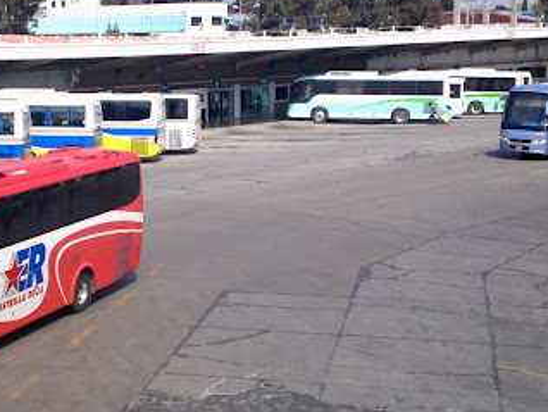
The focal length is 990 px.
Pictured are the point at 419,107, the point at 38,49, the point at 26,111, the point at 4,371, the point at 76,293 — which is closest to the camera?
the point at 4,371

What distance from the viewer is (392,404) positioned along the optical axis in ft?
43.8

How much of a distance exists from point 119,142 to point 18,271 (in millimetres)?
25035

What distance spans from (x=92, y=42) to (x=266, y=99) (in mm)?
20254

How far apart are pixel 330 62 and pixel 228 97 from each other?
11440mm

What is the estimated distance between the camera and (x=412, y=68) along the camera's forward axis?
74931 millimetres

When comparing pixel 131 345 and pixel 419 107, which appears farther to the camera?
pixel 419 107

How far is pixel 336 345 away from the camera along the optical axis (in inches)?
627

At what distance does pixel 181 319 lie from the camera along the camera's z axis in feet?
56.2

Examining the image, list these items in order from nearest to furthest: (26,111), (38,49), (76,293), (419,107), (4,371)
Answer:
1. (4,371)
2. (76,293)
3. (26,111)
4. (38,49)
5. (419,107)

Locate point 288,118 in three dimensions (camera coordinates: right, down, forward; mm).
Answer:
(852, -5383, 61344)

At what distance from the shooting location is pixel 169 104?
43.1m

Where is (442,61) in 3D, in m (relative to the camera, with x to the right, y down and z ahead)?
(12.60, -10.93, 77.19)

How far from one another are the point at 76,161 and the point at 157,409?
6.48 meters

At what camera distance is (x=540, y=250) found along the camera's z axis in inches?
952

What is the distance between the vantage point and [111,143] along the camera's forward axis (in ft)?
130

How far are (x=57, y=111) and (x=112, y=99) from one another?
381cm

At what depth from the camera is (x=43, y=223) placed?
634 inches

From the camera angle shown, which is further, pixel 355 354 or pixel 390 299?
pixel 390 299

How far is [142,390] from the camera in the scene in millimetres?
13532

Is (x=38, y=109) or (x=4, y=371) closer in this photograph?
(x=4, y=371)

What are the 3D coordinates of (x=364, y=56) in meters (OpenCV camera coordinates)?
(6.20, -10.39, 70.24)

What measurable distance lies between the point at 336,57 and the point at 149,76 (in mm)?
18565
